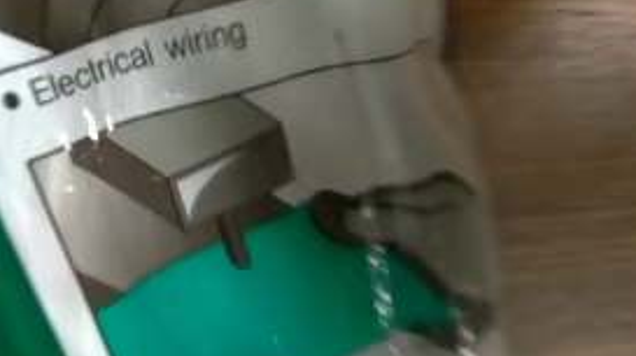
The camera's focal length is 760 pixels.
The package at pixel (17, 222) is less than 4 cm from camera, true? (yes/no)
no

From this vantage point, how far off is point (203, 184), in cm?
I'd estimate 8.4 cm.

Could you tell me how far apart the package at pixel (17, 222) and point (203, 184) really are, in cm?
The distance is about 2.0 cm.

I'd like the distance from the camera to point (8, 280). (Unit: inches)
It's about 3.2 in away.

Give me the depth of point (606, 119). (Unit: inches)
4.8 in.

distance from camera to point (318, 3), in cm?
Point (318, 3) sits about 8.3 cm away.

